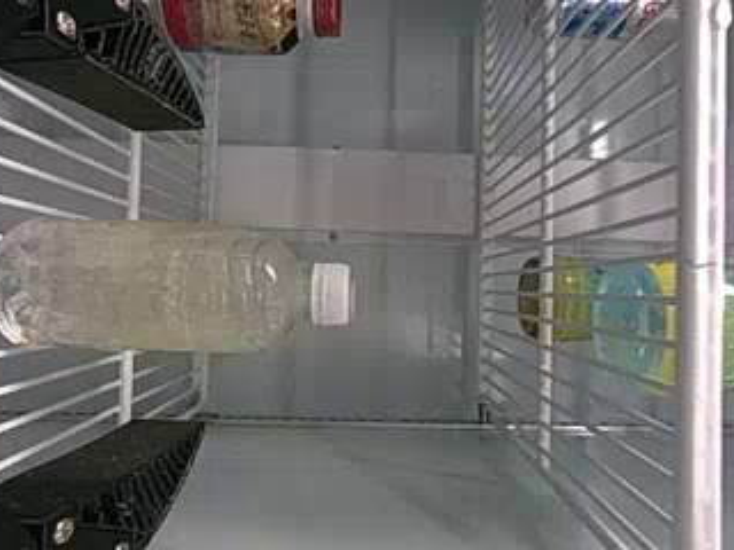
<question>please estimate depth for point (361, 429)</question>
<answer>18.4 in</answer>
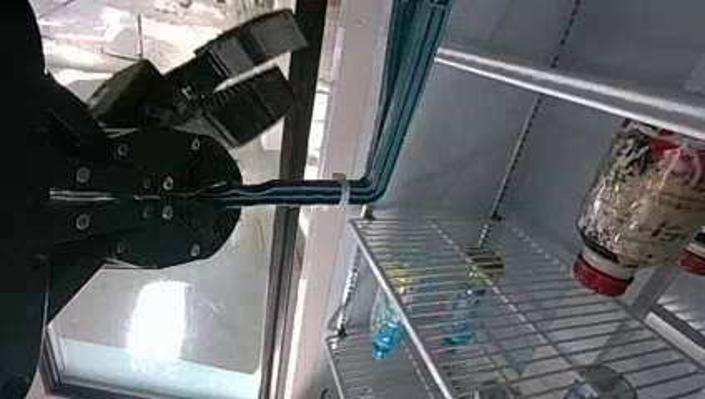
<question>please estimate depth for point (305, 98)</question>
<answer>28.0 in</answer>
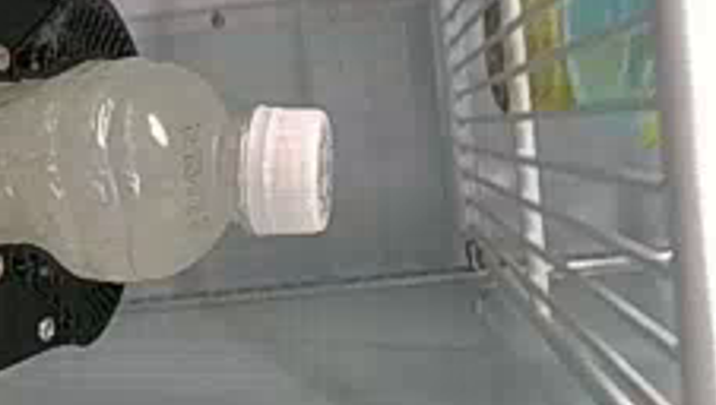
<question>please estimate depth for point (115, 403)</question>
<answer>11.2 in</answer>
